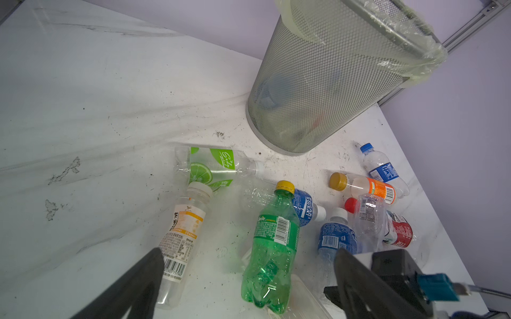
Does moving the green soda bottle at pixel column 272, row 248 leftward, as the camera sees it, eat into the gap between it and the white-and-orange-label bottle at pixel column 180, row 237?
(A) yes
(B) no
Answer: A
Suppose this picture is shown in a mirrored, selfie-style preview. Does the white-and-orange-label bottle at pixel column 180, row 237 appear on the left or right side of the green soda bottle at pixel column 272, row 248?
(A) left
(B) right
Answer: B
